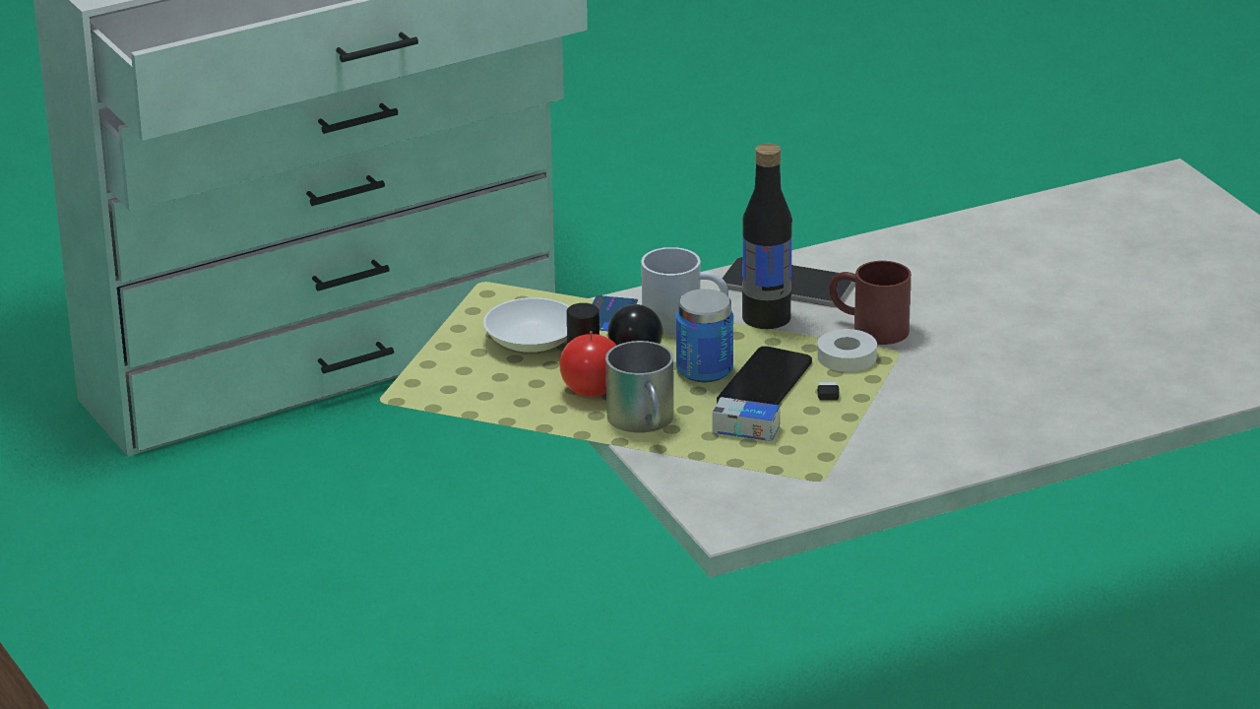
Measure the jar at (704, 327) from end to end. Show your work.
True span ≈ 11.0 cm
Edge pixels: (704, 289), (704, 381)
Apparent span = 381 − 289 = 92 px
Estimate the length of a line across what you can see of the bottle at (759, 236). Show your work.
True span ≈ 6.0 cm
Edge pixels: (742, 236), (791, 236)
Apparent span = 791 − 742 = 49 px
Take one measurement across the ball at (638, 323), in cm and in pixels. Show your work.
True span ≈ 6.2 cm
Edge pixels: (608, 324), (660, 323)
Apparent span = √((660 − 608)² + (324 − 323)²) = 52 px
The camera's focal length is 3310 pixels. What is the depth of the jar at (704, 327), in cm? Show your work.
Distance from the camera = focal length × true span ÷ apparent span = 3310 × 11.0 ÷ 92 = 395.8 cm
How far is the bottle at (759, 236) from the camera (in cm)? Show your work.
Distance from the camera = focal length × true span ÷ apparent span = 3310 × 6.0 ÷ 49 = 405.3 cm
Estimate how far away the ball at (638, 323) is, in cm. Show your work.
Distance from the camera = focal length × true span ÷ apparent span = 3310 × 6.2 ÷ 52 = 394.7 cm
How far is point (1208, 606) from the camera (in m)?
4.587
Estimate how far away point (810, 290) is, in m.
4.127
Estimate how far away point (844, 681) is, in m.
4.441
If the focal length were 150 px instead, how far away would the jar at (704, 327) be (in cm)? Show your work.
Distance from the camera = focal length × true span ÷ apparent span = 150 × 11.0 ÷ 92 = 17.9 cm
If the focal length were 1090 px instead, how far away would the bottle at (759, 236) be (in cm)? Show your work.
Distance from the camera = focal length × true span ÷ apparent span = 1090 × 6.0 ÷ 49 = 133.5 cm
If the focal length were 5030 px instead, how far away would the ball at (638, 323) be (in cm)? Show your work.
Distance from the camera = focal length × true span ÷ apparent span = 5030 × 6.2 ÷ 52 = 599.7 cm
